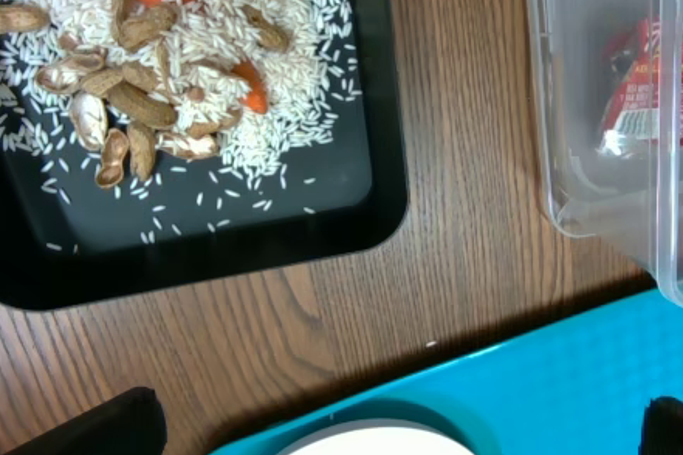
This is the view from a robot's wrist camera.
the teal tray @ <538, 400> depth estimate = 35 cm
sideways offset of the teal tray @ <538, 400> from fingertips = right 9 cm
the black tray @ <5, 218> left-right relation to gripper = left
the black tray @ <5, 218> distance from viewpoint = 23 cm
